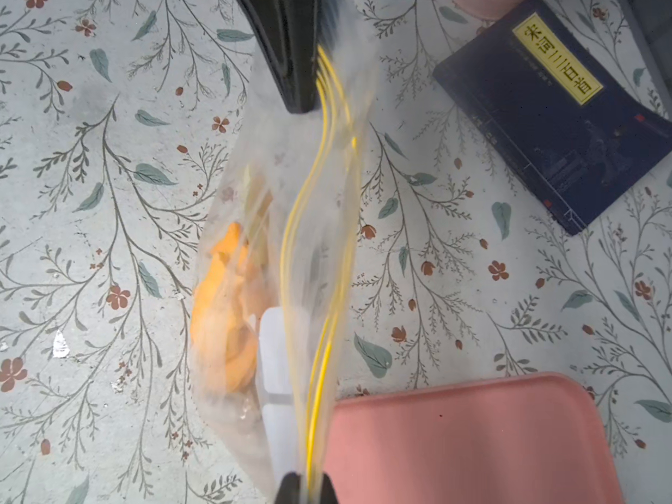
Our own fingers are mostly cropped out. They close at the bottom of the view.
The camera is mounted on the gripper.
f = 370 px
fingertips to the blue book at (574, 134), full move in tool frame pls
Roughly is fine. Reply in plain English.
Roughly 23 cm to the right, 6 cm up and 28 cm forward.
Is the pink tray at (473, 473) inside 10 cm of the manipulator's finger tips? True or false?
False.
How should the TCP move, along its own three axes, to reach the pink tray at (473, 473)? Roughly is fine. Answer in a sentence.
The fingertips will meet the pink tray at (473, 473) after a gripper-frame move of 11 cm to the right, 13 cm down and 11 cm forward.
